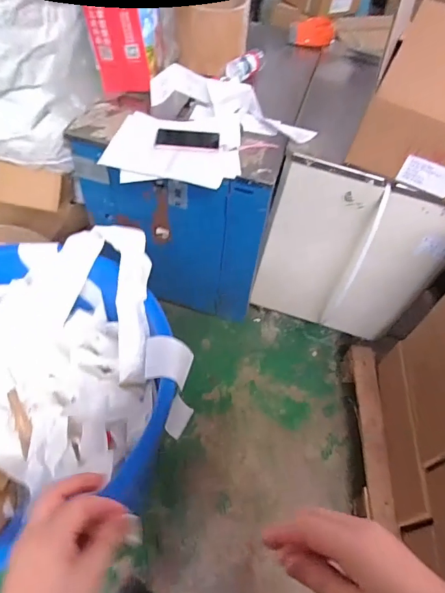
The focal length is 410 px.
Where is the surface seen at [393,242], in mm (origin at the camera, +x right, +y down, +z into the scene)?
(463, -147, 1117)

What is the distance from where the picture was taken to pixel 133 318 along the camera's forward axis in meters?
0.741

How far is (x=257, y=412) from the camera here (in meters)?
1.426

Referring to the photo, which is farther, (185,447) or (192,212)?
(185,447)

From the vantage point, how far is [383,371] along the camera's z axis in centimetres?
130.2

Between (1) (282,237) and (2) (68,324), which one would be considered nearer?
(2) (68,324)

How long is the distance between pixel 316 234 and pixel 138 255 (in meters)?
0.674

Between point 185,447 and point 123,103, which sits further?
point 185,447

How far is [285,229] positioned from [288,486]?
83.7cm

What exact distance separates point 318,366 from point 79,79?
1217mm

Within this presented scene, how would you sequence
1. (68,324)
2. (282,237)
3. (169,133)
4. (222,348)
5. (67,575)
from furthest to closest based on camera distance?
(222,348) > (282,237) > (169,133) > (68,324) > (67,575)

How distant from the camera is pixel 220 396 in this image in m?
1.419

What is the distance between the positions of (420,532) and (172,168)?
1126 millimetres

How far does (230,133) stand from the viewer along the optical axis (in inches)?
42.23

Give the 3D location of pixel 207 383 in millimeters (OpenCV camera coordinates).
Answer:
(-51, 299, 1423)

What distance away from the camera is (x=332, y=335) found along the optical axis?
1583 mm

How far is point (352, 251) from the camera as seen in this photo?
3.908ft

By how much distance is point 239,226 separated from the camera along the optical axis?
1170 millimetres

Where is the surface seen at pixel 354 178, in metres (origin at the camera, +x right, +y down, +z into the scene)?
(0.329, -0.294, 1.025)

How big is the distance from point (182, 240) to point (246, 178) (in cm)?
32.8

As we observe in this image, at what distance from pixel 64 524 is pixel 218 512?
3.383 feet

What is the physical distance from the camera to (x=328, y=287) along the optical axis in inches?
52.73

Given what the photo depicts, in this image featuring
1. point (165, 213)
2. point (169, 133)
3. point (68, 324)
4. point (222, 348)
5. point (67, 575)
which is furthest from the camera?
point (222, 348)
